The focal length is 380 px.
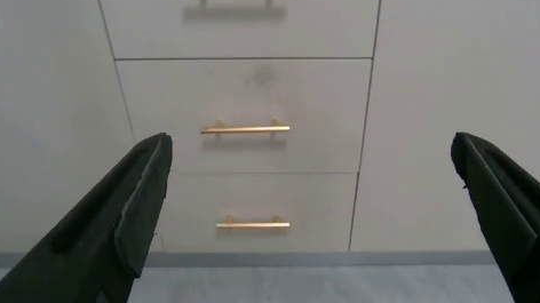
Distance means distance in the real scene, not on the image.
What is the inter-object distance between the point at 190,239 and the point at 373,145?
0.45 meters

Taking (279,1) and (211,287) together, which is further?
(211,287)

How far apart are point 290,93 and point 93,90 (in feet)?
1.05

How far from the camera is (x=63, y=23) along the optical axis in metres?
0.56

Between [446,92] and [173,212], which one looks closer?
[446,92]

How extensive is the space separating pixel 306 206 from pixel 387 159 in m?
0.19

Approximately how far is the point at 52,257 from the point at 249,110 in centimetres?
55.8

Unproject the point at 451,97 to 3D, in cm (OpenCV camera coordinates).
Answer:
(30.5, -9.0, 61.2)

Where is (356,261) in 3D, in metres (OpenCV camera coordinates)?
(0.208, 0.263, 0.882)

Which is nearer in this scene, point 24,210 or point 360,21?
point 360,21

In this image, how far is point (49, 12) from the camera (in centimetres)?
54.8

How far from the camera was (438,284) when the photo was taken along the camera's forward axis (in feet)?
2.77

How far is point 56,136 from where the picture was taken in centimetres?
68.3

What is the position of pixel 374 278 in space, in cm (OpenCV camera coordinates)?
(24.8, 29.9, 86.6)

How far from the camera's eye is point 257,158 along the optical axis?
0.69 m

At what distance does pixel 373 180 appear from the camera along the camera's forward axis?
2.359ft

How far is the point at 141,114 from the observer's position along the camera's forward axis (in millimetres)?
645

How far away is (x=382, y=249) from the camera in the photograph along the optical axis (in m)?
0.84

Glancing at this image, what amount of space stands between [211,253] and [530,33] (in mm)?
752

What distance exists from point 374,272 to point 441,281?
153mm

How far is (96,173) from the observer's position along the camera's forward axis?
2.392ft
